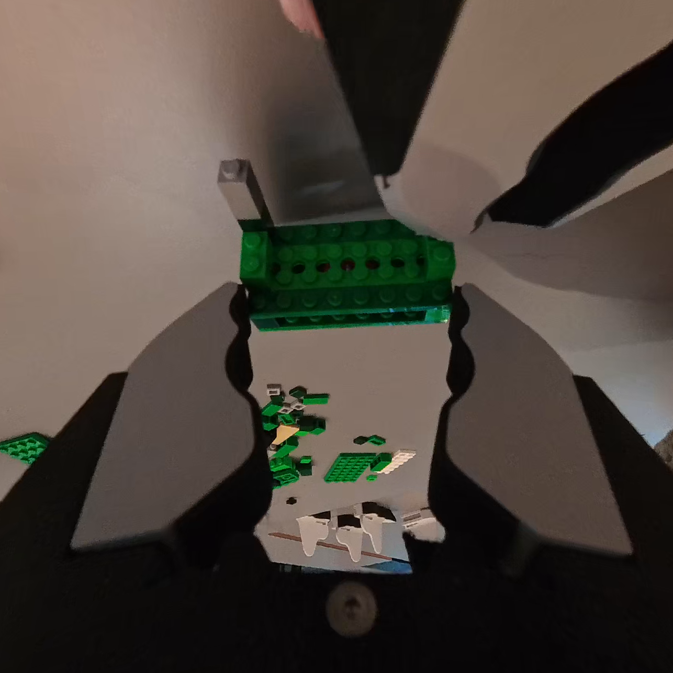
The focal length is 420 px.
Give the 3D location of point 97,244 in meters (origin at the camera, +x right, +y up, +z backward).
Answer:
(-0.090, 0.035, -0.160)

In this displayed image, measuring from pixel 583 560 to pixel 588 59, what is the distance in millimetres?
62

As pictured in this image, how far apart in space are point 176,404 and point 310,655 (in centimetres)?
5.1

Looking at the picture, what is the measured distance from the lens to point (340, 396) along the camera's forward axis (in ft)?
0.911

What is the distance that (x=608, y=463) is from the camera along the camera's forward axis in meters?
0.071

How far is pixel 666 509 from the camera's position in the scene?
6.4 cm

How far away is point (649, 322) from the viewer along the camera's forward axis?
9.32 inches

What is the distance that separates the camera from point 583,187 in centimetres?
7.7

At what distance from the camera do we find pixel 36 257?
6.41 inches

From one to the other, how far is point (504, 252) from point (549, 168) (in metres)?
0.104

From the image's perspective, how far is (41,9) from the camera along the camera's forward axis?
100 millimetres

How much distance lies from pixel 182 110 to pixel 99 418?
91mm

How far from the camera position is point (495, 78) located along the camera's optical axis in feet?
0.131

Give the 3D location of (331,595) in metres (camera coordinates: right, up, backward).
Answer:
(-0.001, -0.031, -0.053)

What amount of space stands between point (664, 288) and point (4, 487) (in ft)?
1.584

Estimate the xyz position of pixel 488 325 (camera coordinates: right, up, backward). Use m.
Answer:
(0.038, 0.003, -0.105)

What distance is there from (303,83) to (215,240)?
69 millimetres

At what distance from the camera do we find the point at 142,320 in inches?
7.82
